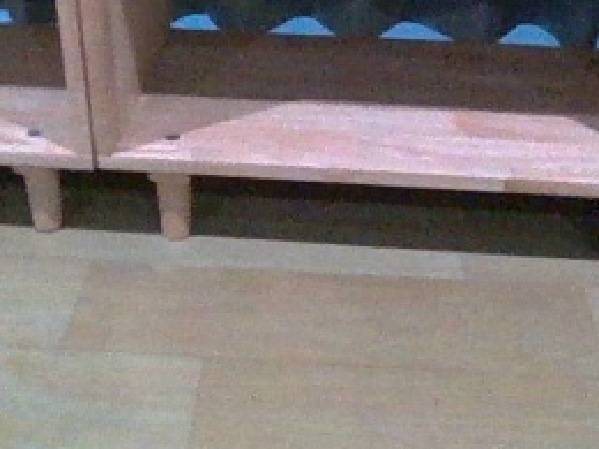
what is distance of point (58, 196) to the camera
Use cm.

95.4

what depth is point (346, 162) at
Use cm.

90.9

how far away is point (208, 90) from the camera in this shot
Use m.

1.003

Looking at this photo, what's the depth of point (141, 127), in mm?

950

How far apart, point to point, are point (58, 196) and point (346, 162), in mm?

302

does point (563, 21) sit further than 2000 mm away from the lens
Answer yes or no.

no

